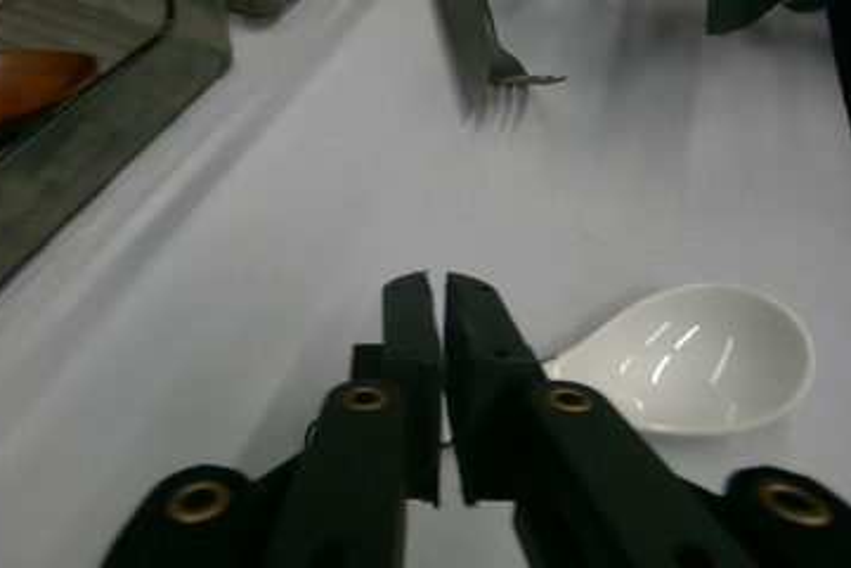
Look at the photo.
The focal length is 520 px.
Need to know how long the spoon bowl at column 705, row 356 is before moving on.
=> 0.068 metres
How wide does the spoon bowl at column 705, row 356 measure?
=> 0.042 metres
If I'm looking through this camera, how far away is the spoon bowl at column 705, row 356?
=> 0.144 metres
